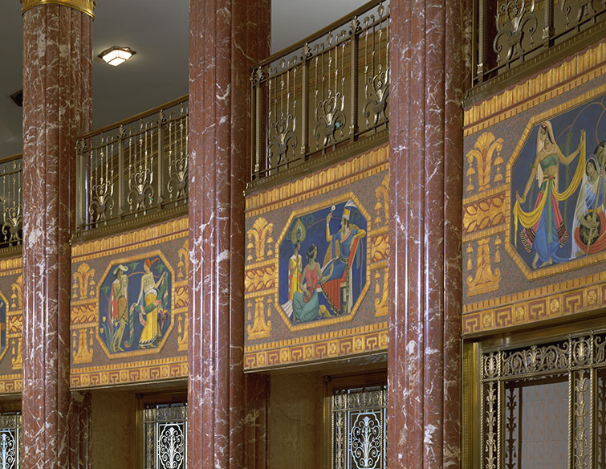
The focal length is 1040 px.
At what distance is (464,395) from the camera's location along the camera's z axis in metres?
6.20

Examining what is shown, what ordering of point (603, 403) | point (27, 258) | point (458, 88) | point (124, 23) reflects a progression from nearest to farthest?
point (603, 403)
point (458, 88)
point (27, 258)
point (124, 23)

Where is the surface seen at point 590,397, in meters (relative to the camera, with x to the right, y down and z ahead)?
(1.49, 0.85, 5.40)

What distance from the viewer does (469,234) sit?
625cm

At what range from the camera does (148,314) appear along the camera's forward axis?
32.0 feet

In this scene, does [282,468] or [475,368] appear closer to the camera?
[475,368]

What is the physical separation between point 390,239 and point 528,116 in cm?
125

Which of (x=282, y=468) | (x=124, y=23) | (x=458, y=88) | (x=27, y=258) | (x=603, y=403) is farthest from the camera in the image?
(x=124, y=23)

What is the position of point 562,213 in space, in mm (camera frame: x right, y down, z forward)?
(1389, -114, 5568)

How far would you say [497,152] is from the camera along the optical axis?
611 cm

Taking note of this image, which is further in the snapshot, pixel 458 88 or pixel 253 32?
pixel 253 32

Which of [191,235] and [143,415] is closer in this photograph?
[191,235]

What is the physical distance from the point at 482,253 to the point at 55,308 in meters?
5.70

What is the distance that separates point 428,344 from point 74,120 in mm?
5819

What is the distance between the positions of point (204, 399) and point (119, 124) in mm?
3109

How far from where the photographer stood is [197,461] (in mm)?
8459

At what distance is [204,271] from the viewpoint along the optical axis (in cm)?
871

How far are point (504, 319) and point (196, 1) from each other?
4545mm

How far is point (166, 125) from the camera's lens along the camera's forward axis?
386 inches

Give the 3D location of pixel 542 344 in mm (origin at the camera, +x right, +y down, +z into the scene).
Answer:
(1339, 616, 5798)

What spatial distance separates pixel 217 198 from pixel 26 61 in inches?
138

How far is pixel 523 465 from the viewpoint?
590cm

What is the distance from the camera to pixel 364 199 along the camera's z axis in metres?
7.30
